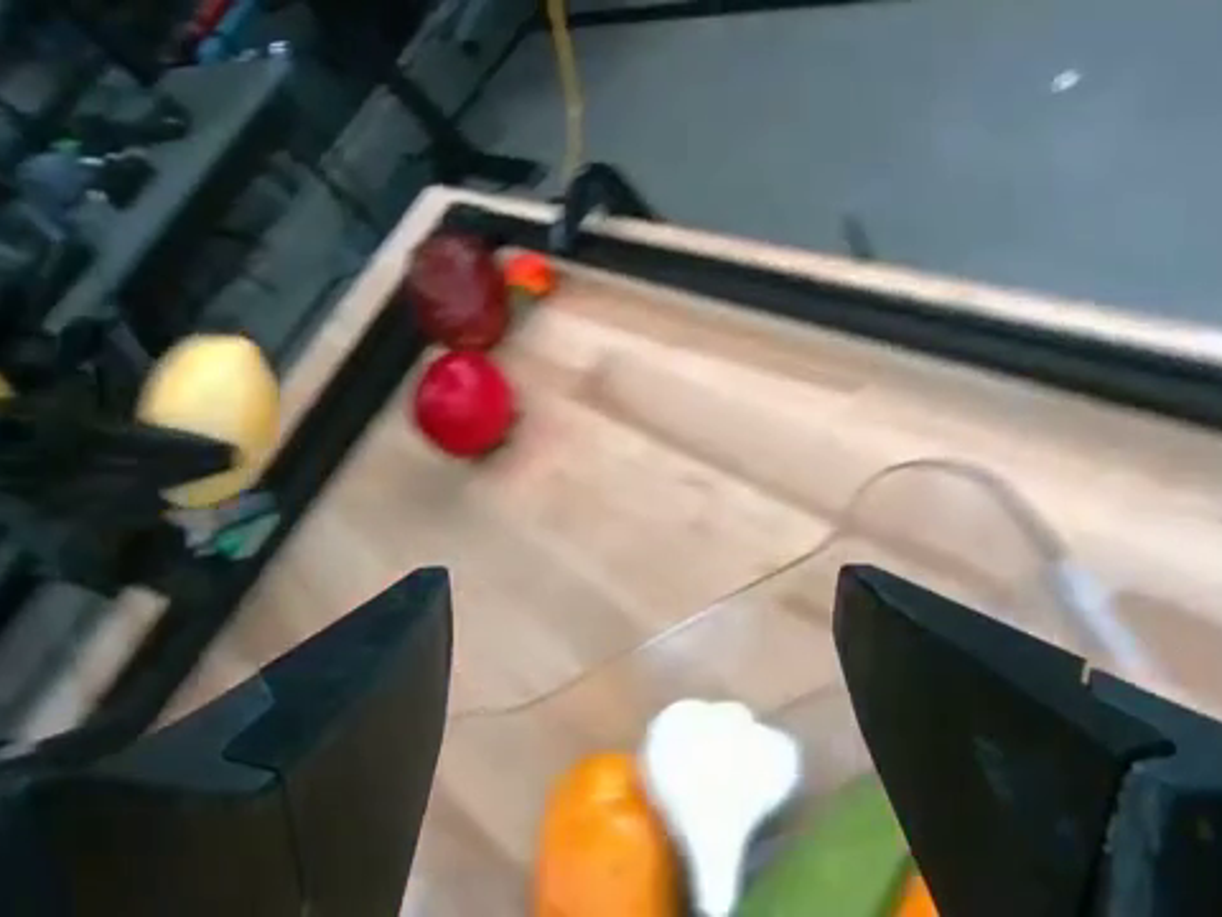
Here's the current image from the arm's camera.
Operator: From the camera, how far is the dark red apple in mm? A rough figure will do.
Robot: 597
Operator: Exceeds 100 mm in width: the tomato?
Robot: no
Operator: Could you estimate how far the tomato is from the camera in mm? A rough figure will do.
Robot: 536
